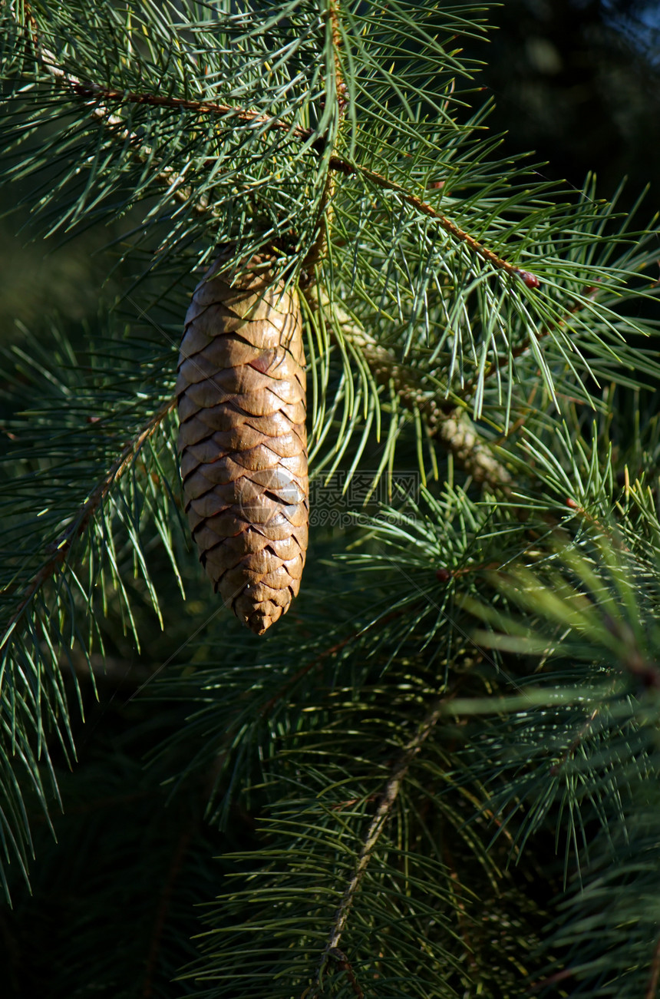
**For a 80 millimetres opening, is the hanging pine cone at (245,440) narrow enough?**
yep

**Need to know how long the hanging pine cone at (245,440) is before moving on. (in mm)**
108 millimetres

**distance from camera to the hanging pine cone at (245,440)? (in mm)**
295 millimetres

